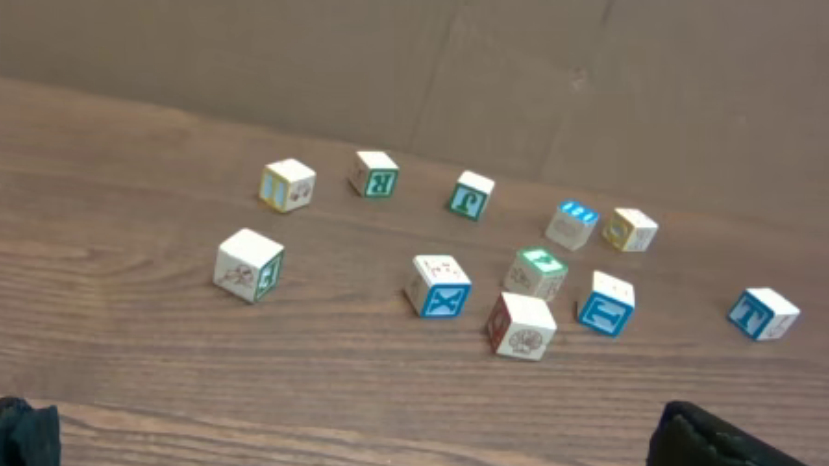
object width the blue-marked cube seen at (609, 306) = 3.1 cm.
the blue-marked cube seen at (609, 306) depth from viewpoint = 42.3 cm.
